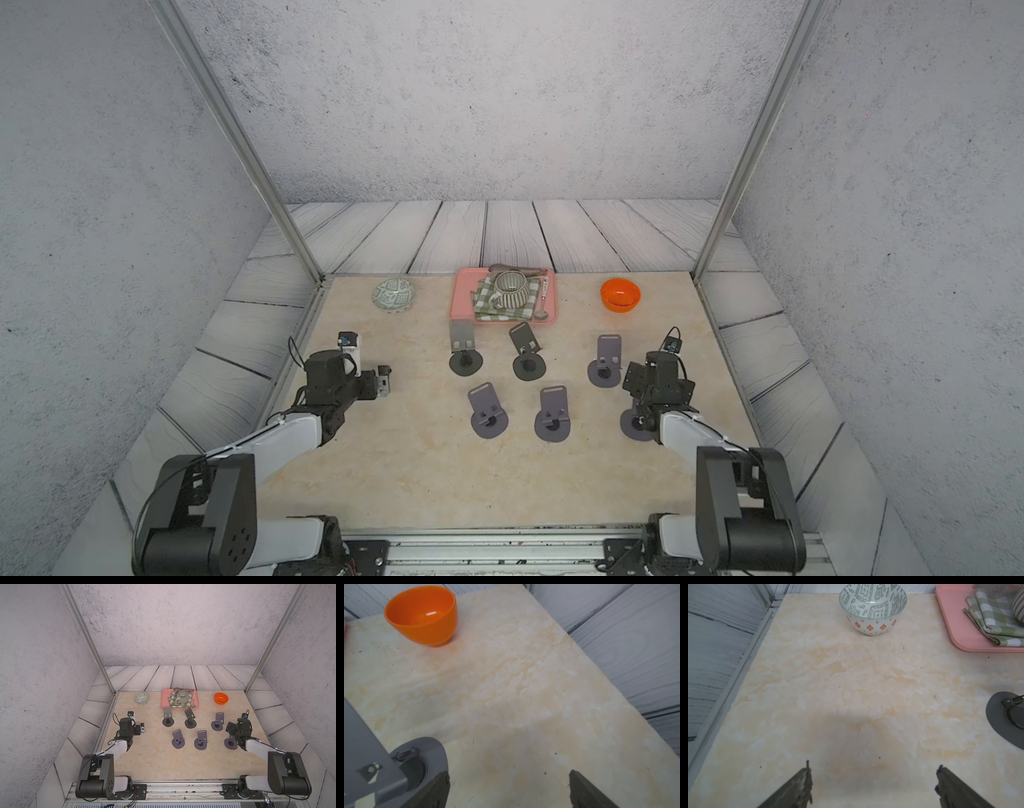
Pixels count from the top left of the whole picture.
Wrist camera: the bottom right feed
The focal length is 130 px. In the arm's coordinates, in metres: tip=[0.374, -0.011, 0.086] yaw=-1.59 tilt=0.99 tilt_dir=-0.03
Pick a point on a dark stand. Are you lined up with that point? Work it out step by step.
Dark stand: at (1020, 721)
Where the gripper would land if lowered straight down: (869, 775)
Gap right in the image ≈ 0.221 m
Gap up in the image ≈ 0.063 m
Image right, in the arm's axes = (cos(yaw), sin(yaw)) = (cos(-1.59), sin(-1.59)) = (-0.019, -1.000)
Image up, in the arm's axes = (-sin(yaw), cos(yaw)) = (1.000, -0.019)
Move = gap right × image right + gap up × image up = 0.221 × (-0.019, -1.000) + 0.063 × (1.000, -0.019) = (0.059, -0.222) m
Target = tip + move = (0.374, -0.011) + (0.059, -0.222) = (0.433, -0.233) m
Length of the move = √(0.059² + (-0.222)²) = 0.230 m
Lined up (within 0.02 m)? 0.230 ≥ 0.02, so no
